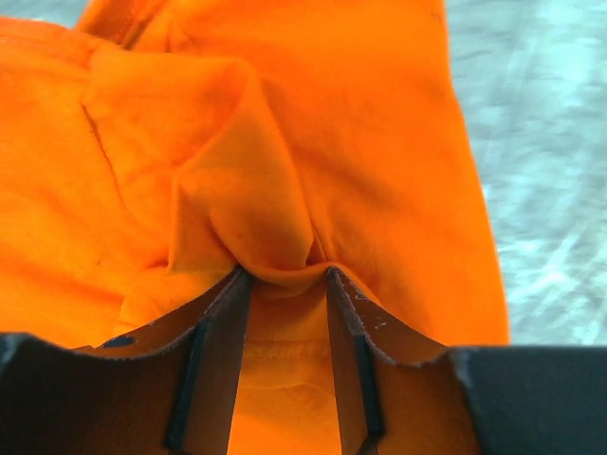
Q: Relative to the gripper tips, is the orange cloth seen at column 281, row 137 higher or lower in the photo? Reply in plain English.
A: In the photo, the orange cloth seen at column 281, row 137 appears higher than the gripper tips.
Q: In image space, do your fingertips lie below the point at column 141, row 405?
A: No.
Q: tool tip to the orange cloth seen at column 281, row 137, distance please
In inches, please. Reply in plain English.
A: Something like 2.1 inches.
